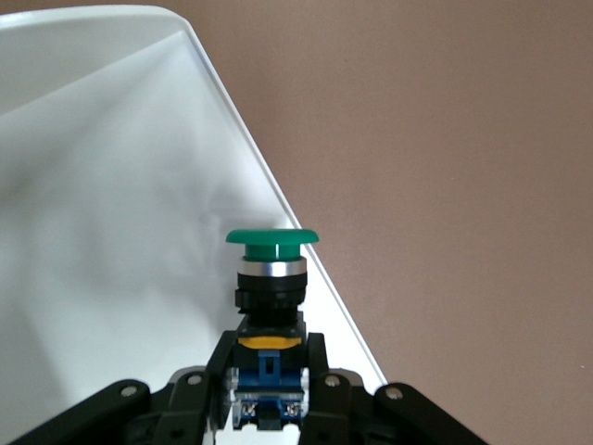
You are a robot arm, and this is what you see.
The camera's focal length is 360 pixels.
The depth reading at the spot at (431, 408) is 103 mm.
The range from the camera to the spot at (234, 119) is 184 mm.
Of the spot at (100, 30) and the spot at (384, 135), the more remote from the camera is the spot at (384, 135).
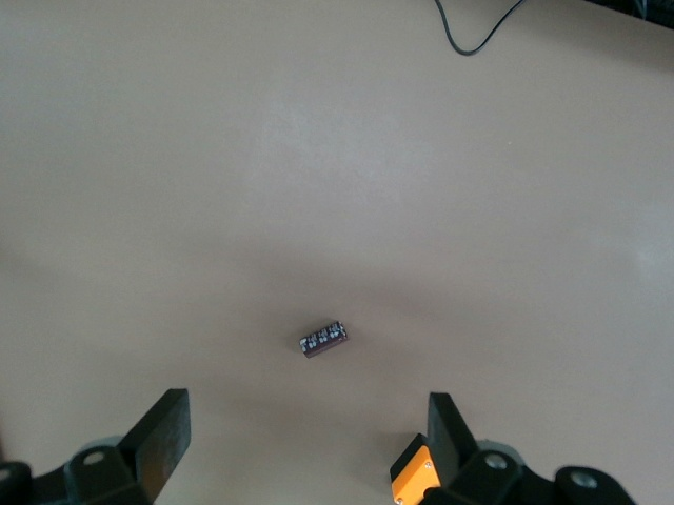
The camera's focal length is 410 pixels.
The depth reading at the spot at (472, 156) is 547 mm.
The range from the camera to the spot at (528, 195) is 551 mm.
